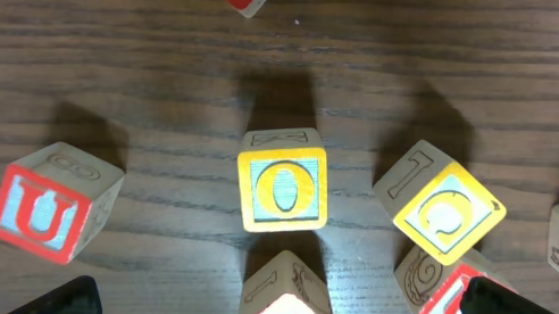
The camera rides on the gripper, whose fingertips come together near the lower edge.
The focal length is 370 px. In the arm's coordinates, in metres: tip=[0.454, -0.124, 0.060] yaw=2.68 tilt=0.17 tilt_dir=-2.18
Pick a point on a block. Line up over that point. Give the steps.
Block: at (61, 184)
Spot straight below the gripper: (272, 234)
Gap right in the picture ~ -0.072 m
Gap up in the picture ~ 0.018 m
Picture right, in the arm's axes = (cos(yaw), sin(yaw)) = (cos(2.68), sin(2.68)) = (-0.895, 0.445)
Picture up, in the arm's axes = (-sin(yaw), cos(yaw)) = (-0.445, -0.895)
Move = gap right * picture right + gap up * picture up = -0.072 * (-0.895, 0.445) + 0.018 * (-0.445, -0.895) = (0.056, -0.048) m
Goal = tip + move = (0.454, -0.124) + (0.056, -0.048) = (0.510, -0.172) m
Length of the move = sqrt(0.056**2 + (-0.048)**2) = 0.074 m
Lined up before the move (within 0.02 m)? 0.074 >= 0.02, so no
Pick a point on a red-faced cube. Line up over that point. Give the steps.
Red-faced cube: at (432, 282)
Spot straight below the gripper: (272, 234)
Gap right in the picture ~ 0.063 m
Gap up in the picture ~ -0.022 m
Picture right, in the arm's axes = (cos(yaw), sin(yaw)) = (cos(2.68), sin(2.68)) = (-0.895, 0.445)
Picture up, in the arm's axes = (-sin(yaw), cos(yaw)) = (-0.445, -0.895)
Move = gap right * picture right + gap up * picture up = 0.063 * (-0.895, 0.445) + (-0.022) * (-0.445, -0.895) = (-0.047, 0.048) m
Goal = tip + move = (0.454, -0.124) + (-0.047, 0.048) = (0.407, -0.076) m
Length of the move = sqrt((-0.047)**2 + 0.048**2) = 0.067 m
Lined up before the move (within 0.02 m)? 0.067 >= 0.02, so no
